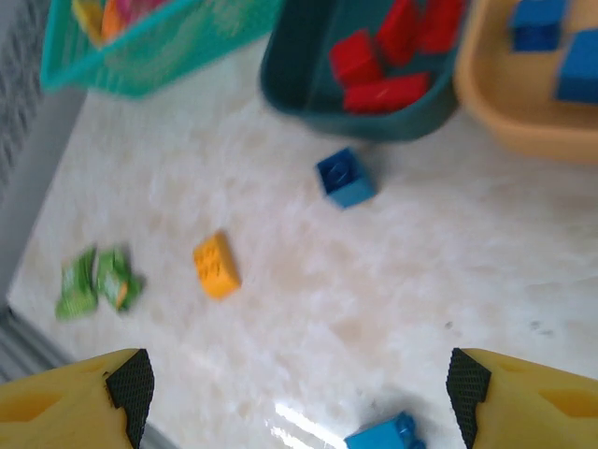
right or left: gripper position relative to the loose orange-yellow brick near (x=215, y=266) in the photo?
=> Right.
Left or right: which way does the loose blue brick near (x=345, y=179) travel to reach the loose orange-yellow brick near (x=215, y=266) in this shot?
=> Left.
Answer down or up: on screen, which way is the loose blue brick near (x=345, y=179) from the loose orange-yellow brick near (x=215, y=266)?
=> Up.
